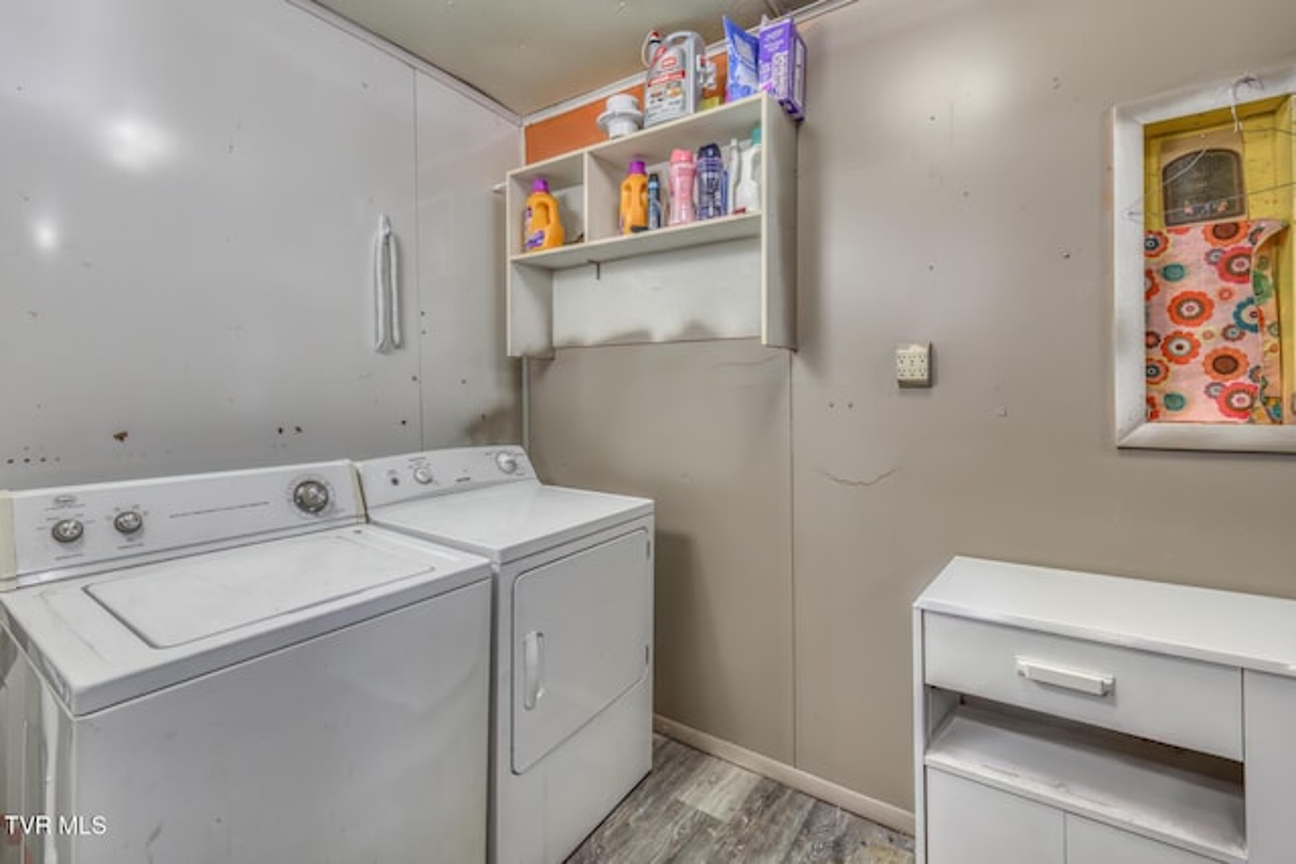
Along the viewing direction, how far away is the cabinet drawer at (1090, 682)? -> Approximately 1.20 meters
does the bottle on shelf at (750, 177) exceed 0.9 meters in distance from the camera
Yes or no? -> Yes
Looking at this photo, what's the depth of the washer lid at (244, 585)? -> Approximately 1.26 meters
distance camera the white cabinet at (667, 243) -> Approximately 1.95 meters
